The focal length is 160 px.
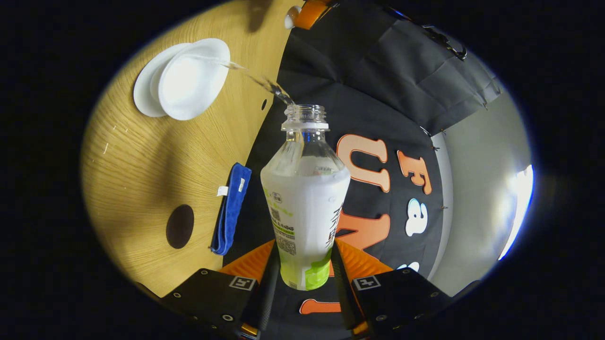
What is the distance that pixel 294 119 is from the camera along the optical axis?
90 mm

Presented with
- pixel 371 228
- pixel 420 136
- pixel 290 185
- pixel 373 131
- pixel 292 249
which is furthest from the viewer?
pixel 420 136

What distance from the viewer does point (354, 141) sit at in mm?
681

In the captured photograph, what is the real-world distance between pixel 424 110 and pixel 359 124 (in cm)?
72.4

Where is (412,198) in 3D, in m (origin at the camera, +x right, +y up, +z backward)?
(0.608, -0.155, -0.695)

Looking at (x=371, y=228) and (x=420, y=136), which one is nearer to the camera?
(x=371, y=228)

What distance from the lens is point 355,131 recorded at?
0.69 m

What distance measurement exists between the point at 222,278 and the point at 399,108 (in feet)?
4.04

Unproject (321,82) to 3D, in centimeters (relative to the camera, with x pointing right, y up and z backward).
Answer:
(9.1, 54.7, -66.8)

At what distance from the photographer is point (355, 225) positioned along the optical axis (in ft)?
1.81

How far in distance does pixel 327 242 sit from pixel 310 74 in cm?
85.8

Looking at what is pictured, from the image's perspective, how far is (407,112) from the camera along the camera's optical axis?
86.8cm

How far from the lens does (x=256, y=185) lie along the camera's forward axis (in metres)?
0.56

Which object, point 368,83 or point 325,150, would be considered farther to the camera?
point 368,83

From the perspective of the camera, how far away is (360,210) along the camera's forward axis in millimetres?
580

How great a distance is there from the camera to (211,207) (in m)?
0.34

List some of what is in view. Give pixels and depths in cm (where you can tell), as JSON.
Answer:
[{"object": "bottle", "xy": [305, 203], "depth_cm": 8.2}, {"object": "dark round coaster", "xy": [179, 227]}, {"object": "teacup", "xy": [193, 78]}]
